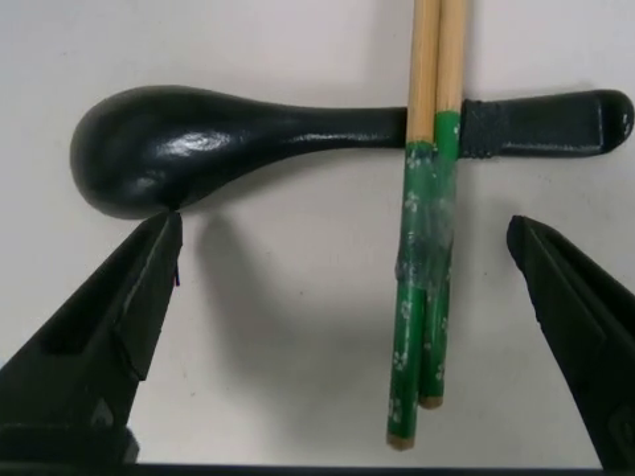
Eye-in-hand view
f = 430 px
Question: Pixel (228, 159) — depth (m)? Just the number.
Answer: 0.135

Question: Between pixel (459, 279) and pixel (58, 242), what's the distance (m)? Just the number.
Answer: 0.152

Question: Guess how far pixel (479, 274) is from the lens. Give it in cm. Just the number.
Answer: 15.5

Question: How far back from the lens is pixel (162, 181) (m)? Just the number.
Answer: 0.135

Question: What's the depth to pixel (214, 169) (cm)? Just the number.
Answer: 13.6

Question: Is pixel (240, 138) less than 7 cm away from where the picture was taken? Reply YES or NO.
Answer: NO

